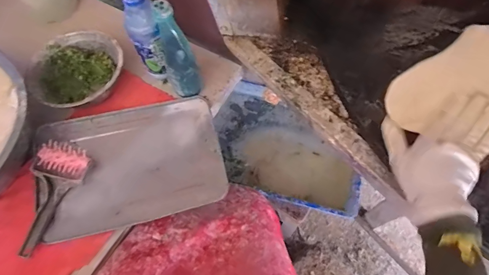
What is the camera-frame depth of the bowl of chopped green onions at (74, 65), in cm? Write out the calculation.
Opposite edges: (30, 67), (122, 67)
True span across the line of sight ≈ 19.3 cm
Span in the image = 122 - 30 = 92 px
Focal length ≈ 330 px
Distance = focal length * true span / span in the image = 330 * 19.3 / 92 = 69.2 cm
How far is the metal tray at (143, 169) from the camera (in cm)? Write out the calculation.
Opposite edges: (44, 232), (227, 191)
True span across the line of sight ≈ 35.5 cm
Span in the image = sqrt((227 - 44)^2 + (232 - 191)^2) = 188 px
Distance = focal length * true span / span in the image = 330 * 35.5 / 188 = 62.3 cm
